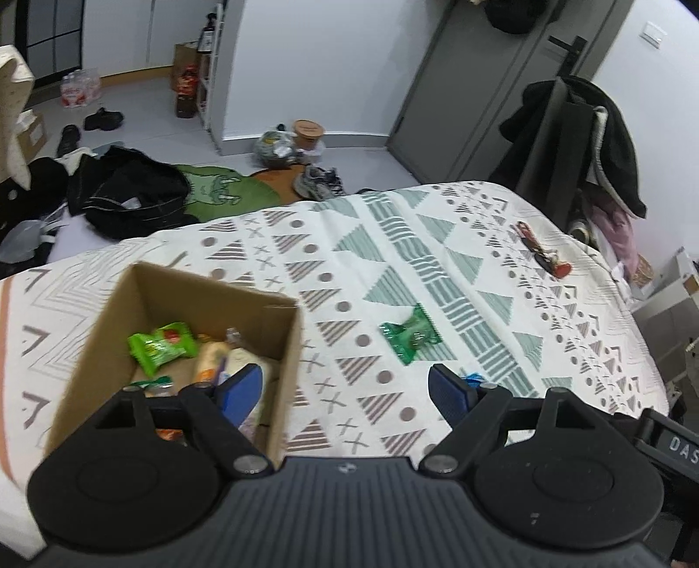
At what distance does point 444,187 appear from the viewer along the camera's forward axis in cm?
60.0

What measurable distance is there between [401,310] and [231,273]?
0.205 meters

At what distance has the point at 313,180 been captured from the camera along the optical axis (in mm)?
1102

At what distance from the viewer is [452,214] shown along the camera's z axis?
0.550 metres

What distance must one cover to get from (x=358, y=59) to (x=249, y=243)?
1.215 m

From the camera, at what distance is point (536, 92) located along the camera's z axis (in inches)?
27.52

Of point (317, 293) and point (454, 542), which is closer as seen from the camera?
point (454, 542)

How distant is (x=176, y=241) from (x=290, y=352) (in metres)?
0.233

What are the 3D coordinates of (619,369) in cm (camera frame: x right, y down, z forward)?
(50.9, 14.6, 43.2)

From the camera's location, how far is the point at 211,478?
5.2cm

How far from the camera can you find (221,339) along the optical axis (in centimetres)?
28.4

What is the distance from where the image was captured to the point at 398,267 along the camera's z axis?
43.5 cm

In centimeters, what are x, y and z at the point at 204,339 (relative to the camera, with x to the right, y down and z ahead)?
(-13.2, 4.5, 28.2)

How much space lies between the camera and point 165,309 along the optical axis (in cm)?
26.0

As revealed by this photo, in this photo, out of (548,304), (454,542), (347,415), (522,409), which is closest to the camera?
(454,542)

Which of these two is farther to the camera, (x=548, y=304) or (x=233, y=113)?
(x=233, y=113)

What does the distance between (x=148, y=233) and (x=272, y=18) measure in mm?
859

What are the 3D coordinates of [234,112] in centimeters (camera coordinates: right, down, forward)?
(-44.2, -71.0, 109.4)

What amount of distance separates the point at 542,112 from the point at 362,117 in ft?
3.122

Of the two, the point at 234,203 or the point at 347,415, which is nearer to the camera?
the point at 347,415

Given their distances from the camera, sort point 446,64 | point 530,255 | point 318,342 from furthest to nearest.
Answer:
point 446,64
point 530,255
point 318,342

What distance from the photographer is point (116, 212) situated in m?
0.638

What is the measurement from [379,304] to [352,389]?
0.382 ft
